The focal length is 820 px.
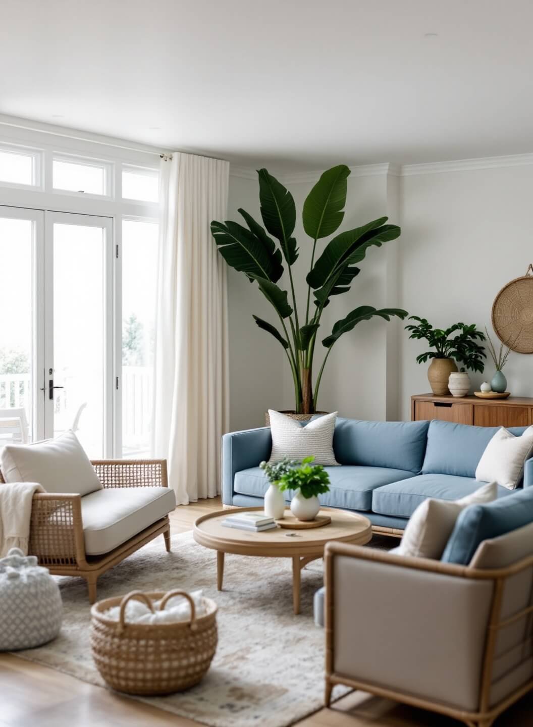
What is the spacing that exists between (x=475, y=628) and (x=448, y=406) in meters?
4.19

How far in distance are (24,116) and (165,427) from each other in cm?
258

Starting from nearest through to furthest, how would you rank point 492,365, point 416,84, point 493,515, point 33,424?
point 493,515 → point 416,84 → point 33,424 → point 492,365

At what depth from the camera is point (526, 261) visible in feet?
22.4

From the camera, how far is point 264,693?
314 centimetres

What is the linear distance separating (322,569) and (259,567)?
0.37 meters

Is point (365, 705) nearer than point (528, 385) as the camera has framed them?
Yes

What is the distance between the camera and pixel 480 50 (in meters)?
4.17

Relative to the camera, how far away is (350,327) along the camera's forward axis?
22.7ft

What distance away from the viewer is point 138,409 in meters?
6.83

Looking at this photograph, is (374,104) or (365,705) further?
(374,104)

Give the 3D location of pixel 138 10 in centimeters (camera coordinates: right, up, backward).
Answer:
(-57, 155, -363)

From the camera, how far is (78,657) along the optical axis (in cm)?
349

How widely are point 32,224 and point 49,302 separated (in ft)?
1.84

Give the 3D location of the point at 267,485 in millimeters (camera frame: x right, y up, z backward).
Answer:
(8, -787, -5324)

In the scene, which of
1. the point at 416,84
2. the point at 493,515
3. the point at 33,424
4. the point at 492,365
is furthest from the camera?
the point at 492,365

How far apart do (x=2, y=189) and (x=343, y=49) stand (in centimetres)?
268

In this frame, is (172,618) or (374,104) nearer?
(172,618)

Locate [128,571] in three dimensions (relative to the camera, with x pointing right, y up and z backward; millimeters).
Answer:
(-794, -1198, -4742)

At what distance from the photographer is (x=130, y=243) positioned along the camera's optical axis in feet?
21.7

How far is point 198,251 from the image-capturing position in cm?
677

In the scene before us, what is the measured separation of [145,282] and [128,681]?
4.13 meters

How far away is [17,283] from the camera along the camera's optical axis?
5820 mm
